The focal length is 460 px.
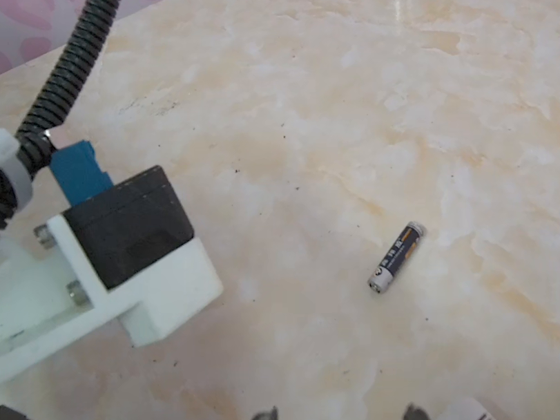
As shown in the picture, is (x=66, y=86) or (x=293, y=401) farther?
(x=293, y=401)

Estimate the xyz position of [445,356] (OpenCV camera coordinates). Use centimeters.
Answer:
(8.0, 6.5, 21.8)

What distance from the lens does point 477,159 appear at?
0.281m

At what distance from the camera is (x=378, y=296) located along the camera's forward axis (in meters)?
0.243

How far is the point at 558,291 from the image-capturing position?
0.729 feet

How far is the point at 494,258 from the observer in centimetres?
24.0

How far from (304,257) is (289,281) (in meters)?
0.016

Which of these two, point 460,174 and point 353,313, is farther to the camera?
point 460,174

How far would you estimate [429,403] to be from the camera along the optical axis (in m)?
0.208

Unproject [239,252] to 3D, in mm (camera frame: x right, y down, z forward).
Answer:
(-22, 23, 280)

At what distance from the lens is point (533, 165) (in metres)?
0.269

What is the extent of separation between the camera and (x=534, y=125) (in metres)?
0.287

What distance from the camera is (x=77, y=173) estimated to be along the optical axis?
150mm

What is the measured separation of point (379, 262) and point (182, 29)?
12.18 inches

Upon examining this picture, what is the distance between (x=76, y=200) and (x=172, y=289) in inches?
1.51

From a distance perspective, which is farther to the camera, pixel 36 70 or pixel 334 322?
pixel 36 70

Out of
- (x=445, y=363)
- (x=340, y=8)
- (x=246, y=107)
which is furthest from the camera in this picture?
(x=340, y=8)

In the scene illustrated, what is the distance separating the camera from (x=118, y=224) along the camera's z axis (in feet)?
0.475

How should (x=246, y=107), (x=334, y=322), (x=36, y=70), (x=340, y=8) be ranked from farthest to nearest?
(x=36, y=70)
(x=340, y=8)
(x=246, y=107)
(x=334, y=322)

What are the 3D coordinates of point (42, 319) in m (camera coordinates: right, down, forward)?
(-0.068, 0.029, 0.146)

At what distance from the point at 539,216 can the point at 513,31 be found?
0.581ft

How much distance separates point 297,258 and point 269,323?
1.52 inches

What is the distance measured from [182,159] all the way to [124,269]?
20.2 cm
